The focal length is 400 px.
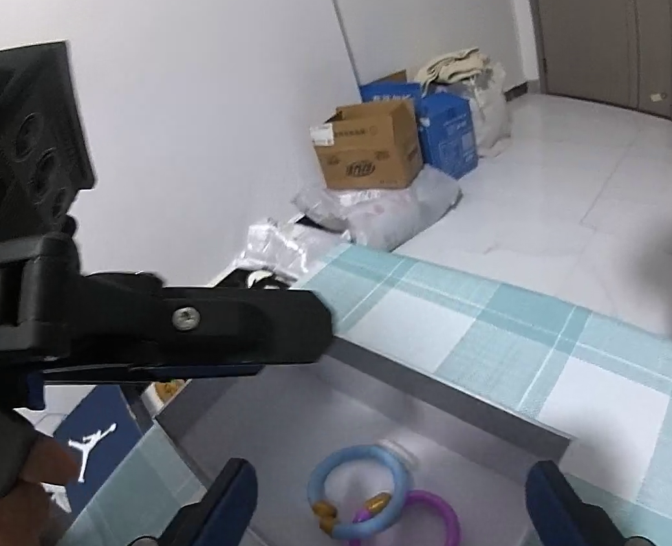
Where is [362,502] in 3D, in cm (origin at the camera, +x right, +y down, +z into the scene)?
(1.1, 11.5, 17.8)

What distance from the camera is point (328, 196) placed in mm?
1150

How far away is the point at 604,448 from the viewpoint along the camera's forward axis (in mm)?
157

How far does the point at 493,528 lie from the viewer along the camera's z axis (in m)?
0.146

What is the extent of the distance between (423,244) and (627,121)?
147.0cm

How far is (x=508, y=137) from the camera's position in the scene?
1.508 metres

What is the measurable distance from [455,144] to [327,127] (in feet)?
1.457

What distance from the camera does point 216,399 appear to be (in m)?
0.218

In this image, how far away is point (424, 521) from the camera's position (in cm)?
15.9

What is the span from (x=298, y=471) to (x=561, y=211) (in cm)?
112.3

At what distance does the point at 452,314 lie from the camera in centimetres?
26.9

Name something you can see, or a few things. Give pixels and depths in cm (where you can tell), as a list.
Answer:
- blue bangle (359, 499)
- checked teal cloth (610, 372): 19.1 cm

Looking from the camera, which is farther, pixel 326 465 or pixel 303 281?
pixel 303 281

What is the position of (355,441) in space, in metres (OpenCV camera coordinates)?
(0.010, 0.094, 0.210)

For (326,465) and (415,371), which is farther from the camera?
(326,465)

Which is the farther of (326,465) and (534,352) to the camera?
(534,352)

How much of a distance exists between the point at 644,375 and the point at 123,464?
1.199 ft

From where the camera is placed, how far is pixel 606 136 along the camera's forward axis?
141.2 centimetres
